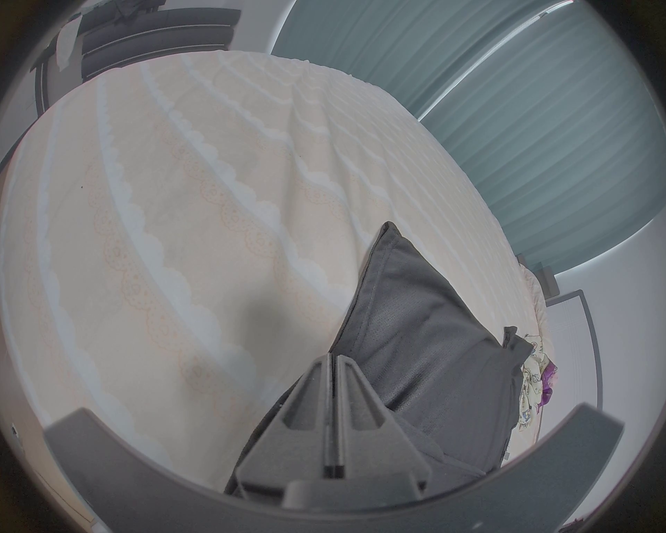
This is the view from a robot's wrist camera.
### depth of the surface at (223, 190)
11.7cm

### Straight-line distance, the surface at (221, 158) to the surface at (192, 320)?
13.1cm

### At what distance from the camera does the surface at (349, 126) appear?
26.6cm

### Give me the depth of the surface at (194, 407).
6.4cm

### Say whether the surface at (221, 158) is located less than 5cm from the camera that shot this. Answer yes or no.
No

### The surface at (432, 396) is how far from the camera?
13.2cm

